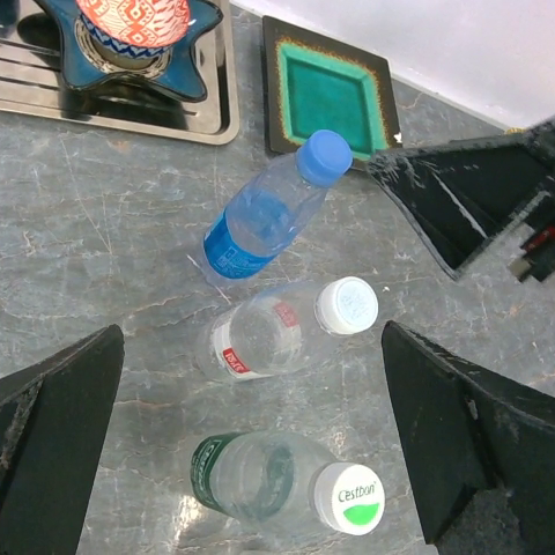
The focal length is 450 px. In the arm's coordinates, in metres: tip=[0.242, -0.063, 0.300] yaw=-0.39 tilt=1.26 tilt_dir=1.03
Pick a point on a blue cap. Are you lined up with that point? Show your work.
Blue cap: pixel (324, 156)
Going straight down, the gripper lands at: (122, 404)
Error right in the image ~ 0.078 m
Error up in the image ~ 0.135 m
Image right, in the arm's axes = (cos(yaw), sin(yaw)) = (cos(-0.39), sin(-0.39)) = (0.925, -0.380)
Image up, in the arm's axes = (-sin(yaw), cos(yaw)) = (0.380, 0.925)
Move = error right * image right + error up * image up = 0.078 * (0.925, -0.380) + 0.135 * (0.380, 0.925) = (0.123, 0.095) m
New position = tip + move = (0.242, -0.063) + (0.123, 0.095) = (0.365, 0.032) m
Distance to move = sqrt(0.123**2 + 0.095**2) = 0.155 m
Lined up (within 0.02 m)? 0.155 >= 0.02, so no
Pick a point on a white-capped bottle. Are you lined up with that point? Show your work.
White-capped bottle: pixel (275, 480)
Going straight down, the gripper lands at: (122, 404)
Error right in the image ~ 0.063 m
Error up in the image ~ -0.054 m
Image right, in the arm's axes = (cos(yaw), sin(yaw)) = (cos(-0.39), sin(-0.39)) = (0.925, -0.380)
Image up, in the arm's axes = (-sin(yaw), cos(yaw)) = (0.380, 0.925)
Move = error right * image right + error up * image up = 0.063 * (0.925, -0.380) + (-0.054) * (0.380, 0.925) = (0.038, -0.074) m
New position = tip + move = (0.242, -0.063) + (0.038, -0.074) = (0.280, -0.137) m
Distance to move = sqrt(0.038**2 + (-0.074)**2) = 0.083 m
Lined up (within 0.02 m)? 0.083 >= 0.02, so no
